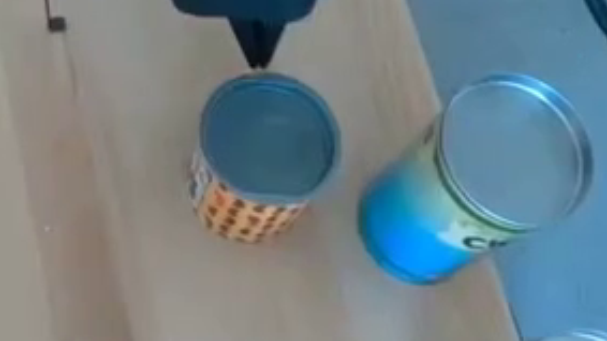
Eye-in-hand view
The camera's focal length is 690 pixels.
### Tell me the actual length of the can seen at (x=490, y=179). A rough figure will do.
Judging from the image, the can seen at (x=490, y=179) is about 0.11 meters long.

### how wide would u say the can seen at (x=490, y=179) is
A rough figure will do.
Width-wise, the can seen at (x=490, y=179) comes in at 0.06 meters.

